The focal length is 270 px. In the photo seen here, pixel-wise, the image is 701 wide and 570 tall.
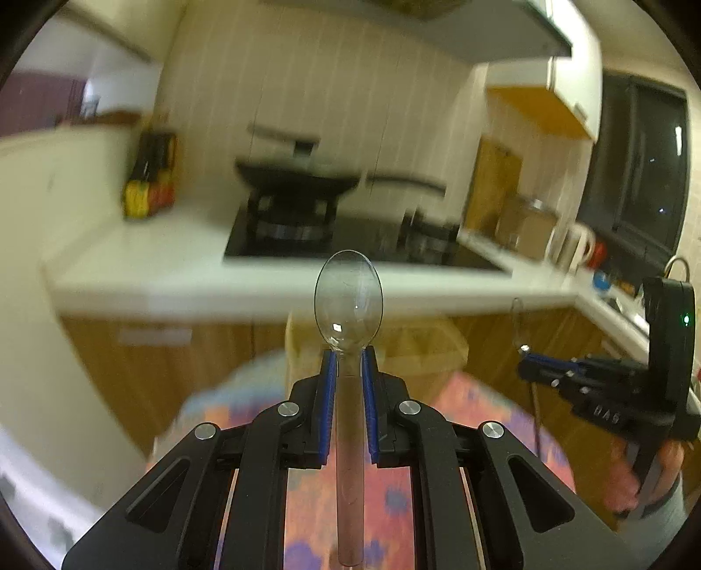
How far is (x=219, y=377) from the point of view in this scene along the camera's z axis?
1.470ft

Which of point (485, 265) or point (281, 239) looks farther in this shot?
point (485, 265)

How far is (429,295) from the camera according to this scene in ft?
1.573

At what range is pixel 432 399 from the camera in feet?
0.996

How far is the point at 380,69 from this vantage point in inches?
28.55

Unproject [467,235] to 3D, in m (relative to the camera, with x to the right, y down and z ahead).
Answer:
(0.487, -0.232, 1.032)

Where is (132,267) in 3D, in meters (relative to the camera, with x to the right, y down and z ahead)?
(-0.367, -0.039, 0.345)

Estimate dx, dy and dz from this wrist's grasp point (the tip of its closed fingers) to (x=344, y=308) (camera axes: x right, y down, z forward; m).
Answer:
(-0.003, -0.025, 0.010)

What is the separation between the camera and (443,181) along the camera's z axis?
3.370ft

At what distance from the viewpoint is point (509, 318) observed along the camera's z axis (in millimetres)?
657

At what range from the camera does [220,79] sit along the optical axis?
59.4 centimetres

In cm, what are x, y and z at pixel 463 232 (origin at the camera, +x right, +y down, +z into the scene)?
(49.3, -25.4, 108.4)

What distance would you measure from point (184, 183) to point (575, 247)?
1544mm

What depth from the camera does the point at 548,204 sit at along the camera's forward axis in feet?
3.636

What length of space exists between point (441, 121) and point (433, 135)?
0.079 metres

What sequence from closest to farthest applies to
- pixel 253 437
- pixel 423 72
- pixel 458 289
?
pixel 253 437 → pixel 458 289 → pixel 423 72

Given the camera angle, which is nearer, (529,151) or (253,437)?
(253,437)

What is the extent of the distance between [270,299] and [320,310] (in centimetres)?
26.5

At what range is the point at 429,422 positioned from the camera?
6.7 centimetres

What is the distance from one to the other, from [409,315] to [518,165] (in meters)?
1.165

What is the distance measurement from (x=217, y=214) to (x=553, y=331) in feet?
4.061

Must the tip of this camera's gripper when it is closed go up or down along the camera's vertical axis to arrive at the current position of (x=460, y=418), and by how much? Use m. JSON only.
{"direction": "down", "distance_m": 0.163}

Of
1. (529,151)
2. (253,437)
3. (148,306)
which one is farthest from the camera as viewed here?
(529,151)

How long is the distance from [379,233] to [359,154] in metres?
0.369

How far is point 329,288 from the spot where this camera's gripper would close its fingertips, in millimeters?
41

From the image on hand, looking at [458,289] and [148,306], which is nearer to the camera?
[148,306]

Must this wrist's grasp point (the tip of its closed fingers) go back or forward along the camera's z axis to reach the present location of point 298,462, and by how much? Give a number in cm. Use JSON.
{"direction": "back", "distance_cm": 6.9}
